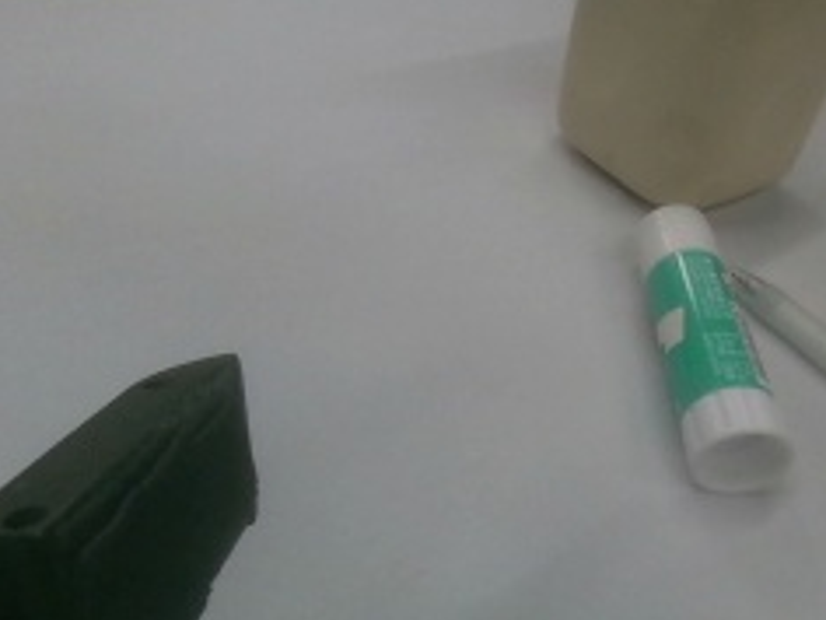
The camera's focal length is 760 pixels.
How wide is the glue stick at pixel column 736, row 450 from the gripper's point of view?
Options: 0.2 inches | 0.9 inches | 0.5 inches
0.9 inches
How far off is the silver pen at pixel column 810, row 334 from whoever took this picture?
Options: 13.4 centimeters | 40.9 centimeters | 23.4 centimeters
23.4 centimeters
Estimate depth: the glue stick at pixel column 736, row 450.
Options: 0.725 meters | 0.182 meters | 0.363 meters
0.182 meters
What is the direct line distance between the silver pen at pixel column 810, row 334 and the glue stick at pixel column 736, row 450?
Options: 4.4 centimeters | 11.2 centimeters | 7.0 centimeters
7.0 centimeters
